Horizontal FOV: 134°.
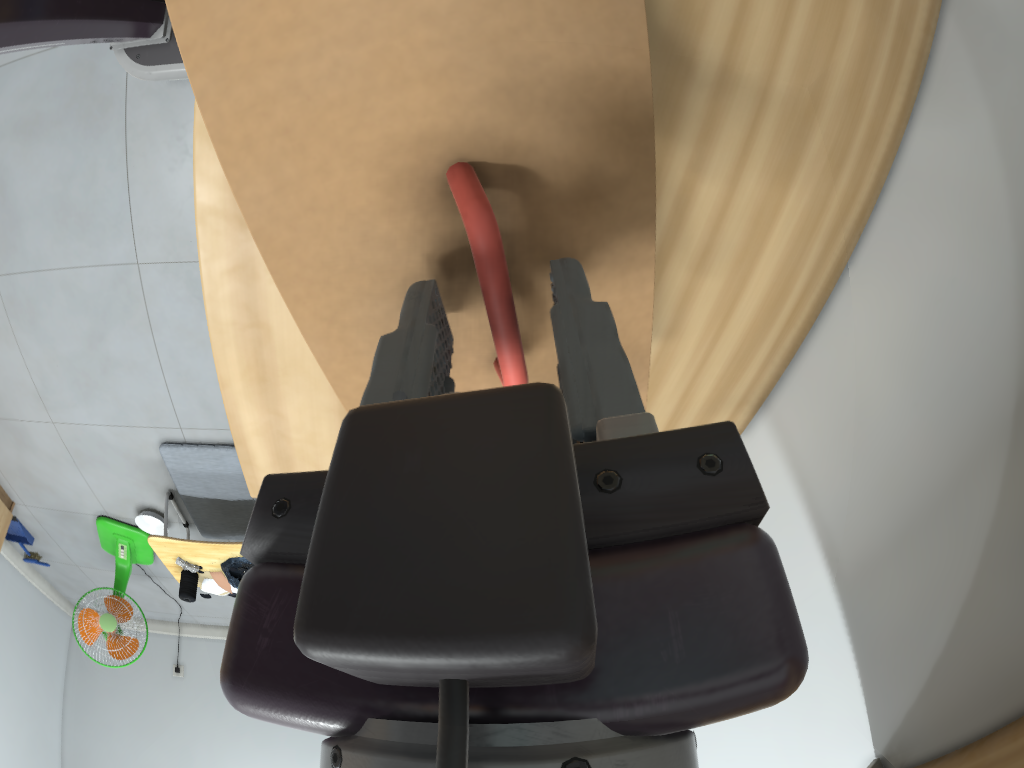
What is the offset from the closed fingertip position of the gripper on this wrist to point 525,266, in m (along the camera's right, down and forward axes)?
(0.010, -0.017, 0.016)

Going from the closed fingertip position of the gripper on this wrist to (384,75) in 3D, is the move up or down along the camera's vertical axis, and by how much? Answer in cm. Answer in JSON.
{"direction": "up", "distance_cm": 6.7}

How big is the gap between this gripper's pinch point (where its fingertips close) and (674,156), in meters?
0.198

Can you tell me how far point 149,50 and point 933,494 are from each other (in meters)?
1.206

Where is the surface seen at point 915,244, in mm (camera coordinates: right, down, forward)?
(406, -140, 291)

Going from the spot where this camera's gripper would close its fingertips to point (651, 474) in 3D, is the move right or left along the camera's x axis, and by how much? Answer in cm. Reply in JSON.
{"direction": "right", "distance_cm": 2.8}

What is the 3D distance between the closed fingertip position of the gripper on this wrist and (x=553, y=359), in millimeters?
62

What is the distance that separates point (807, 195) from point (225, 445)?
160.7 centimetres

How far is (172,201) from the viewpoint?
75.6 centimetres

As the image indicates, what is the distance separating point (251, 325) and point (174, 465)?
57.09 inches

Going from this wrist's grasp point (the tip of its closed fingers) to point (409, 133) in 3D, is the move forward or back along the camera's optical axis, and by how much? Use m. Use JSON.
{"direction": "back", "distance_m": 0.030}

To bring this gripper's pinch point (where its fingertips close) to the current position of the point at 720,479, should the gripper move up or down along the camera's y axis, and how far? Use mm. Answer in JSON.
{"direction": "down", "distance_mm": 45}

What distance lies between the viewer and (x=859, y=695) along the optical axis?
0.295m

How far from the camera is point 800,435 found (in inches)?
17.44

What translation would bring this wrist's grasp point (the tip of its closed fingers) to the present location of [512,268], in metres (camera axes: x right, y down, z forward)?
(0.005, -0.016, 0.015)

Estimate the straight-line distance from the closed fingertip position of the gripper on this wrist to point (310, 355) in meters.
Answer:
0.189

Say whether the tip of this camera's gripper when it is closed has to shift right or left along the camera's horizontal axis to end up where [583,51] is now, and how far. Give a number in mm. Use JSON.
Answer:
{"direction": "right", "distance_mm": 29}

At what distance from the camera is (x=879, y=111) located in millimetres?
251

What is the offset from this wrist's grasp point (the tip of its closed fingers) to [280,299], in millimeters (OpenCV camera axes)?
(-144, -25, 96)

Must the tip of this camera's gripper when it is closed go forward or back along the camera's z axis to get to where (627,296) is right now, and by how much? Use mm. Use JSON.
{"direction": "forward", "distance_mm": 40}
